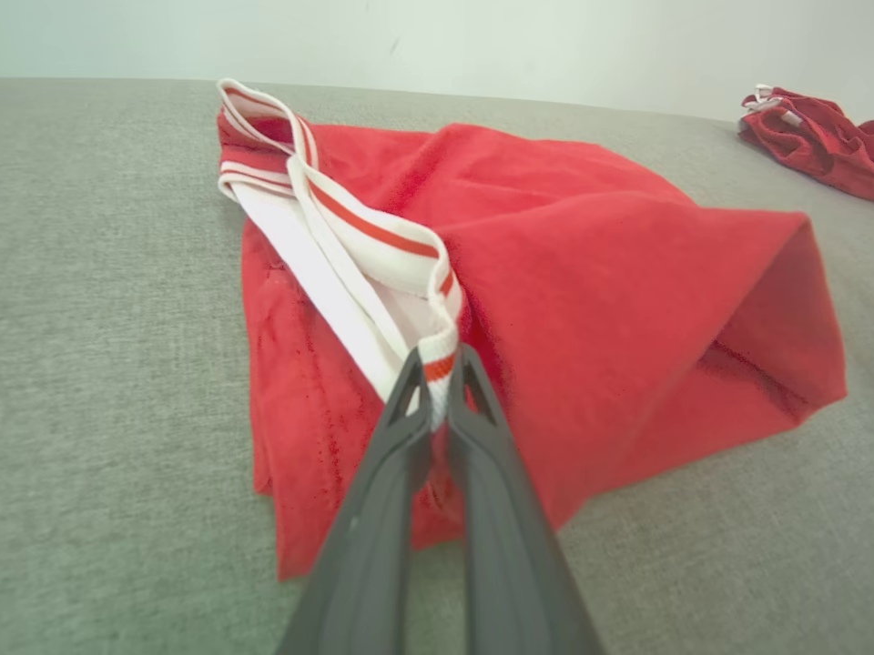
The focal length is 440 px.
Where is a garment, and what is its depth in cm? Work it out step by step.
Position in the image: (856, 156)
Endpoints: (824, 182), (849, 120)
Size in the image = √((849 - 824)² + (182 - 120)²) = 67 px
Actual size ≈ 5.7 cm
Depth = focal length × actual size / size in the image = 440 × 5.7 / 67 = 37.4 cm
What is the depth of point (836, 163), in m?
0.36
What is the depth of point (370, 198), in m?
0.17
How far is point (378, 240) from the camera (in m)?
0.13
